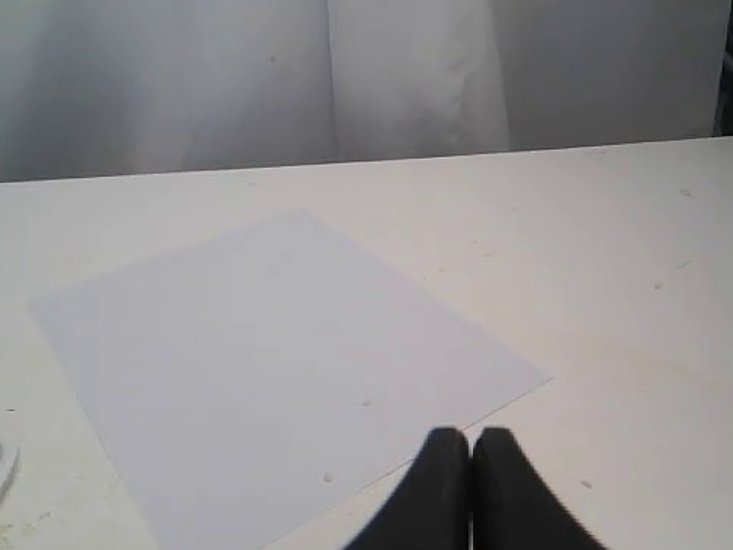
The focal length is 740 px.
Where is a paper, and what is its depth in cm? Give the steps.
Position in the image: (257, 370)
Endpoints: (106, 448), (407, 281)
Span in the image = sqrt((407 - 106)^2 + (448 - 281)^2) = 344 px
True span: about 20.5 cm
Depth = focal length * true span / span in the image = 740 * 20.5 / 344 = 44.1 cm
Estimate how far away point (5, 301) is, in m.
0.49
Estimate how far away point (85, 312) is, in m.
0.48
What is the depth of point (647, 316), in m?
0.46
